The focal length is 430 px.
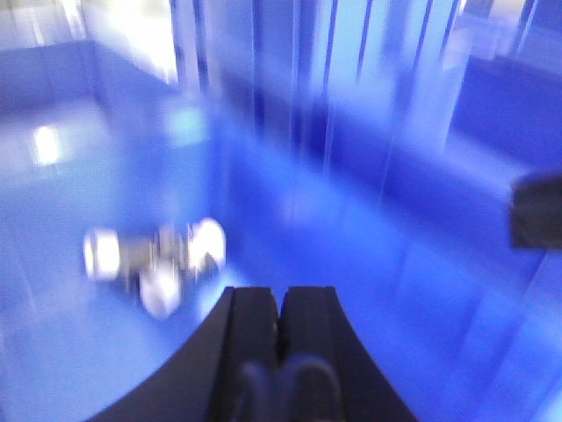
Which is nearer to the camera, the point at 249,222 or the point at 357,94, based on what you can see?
the point at 249,222

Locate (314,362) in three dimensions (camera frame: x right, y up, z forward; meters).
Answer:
(0.008, -0.031, 0.079)

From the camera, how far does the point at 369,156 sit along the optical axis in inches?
20.08

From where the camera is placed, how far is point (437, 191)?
0.458 meters

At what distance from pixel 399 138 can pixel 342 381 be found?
443 mm

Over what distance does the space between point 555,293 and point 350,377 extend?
0.411 meters

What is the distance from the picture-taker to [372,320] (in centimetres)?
37.5

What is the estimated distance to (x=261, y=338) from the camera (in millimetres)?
88

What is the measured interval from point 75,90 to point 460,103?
2.167ft

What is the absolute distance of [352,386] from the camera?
7.3 cm

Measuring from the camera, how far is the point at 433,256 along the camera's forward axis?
0.318 meters

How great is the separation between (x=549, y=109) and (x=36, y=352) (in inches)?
27.52

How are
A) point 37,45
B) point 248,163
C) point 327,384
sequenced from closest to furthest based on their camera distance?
point 327,384 → point 248,163 → point 37,45

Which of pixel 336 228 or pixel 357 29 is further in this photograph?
pixel 357 29

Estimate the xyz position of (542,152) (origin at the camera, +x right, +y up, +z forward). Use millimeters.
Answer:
(395, 57, 638)

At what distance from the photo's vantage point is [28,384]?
360 millimetres

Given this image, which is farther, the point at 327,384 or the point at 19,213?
the point at 19,213

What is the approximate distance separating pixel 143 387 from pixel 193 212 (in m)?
0.433

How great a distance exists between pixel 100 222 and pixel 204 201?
11.4cm

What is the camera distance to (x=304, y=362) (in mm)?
79

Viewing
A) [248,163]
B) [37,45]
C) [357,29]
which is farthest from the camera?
[37,45]

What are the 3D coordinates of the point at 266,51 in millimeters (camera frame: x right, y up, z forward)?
(-8, 210, 651)

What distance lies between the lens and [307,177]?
398 mm
